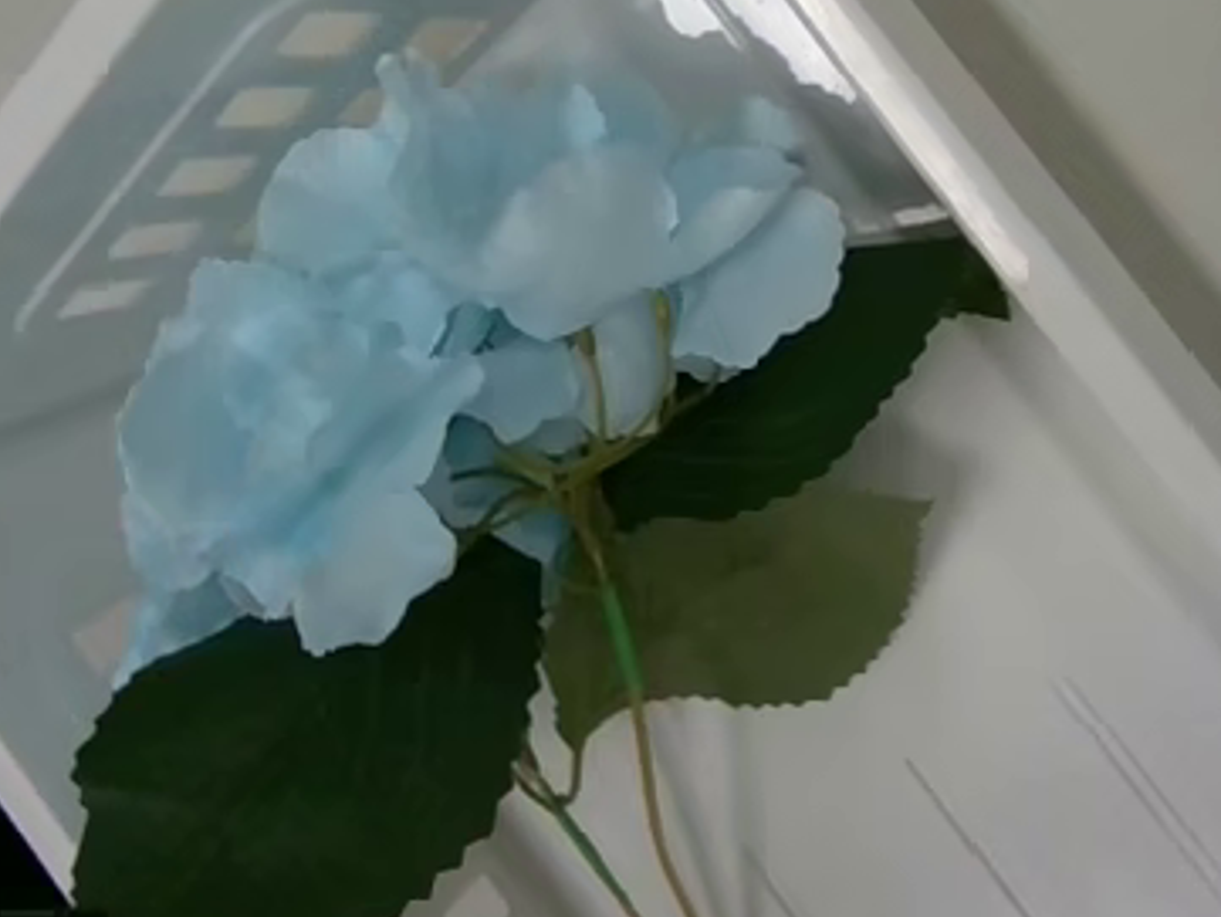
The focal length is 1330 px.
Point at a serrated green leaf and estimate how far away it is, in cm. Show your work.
Pixel: (796, 414)
Edges: (654, 519), (970, 249)
Apparent size = √((970 − 654)² + (519 − 249)²) = 416 px
True size ≈ 8.6 cm
Distance = focal length × true size ÷ apparent size = 1330 × 8.6 ÷ 416 = 27.5 cm
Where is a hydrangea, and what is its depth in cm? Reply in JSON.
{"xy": [306, 421], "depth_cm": 23.6}
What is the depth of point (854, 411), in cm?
26.5
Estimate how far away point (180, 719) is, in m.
0.26
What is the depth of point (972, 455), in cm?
31.4
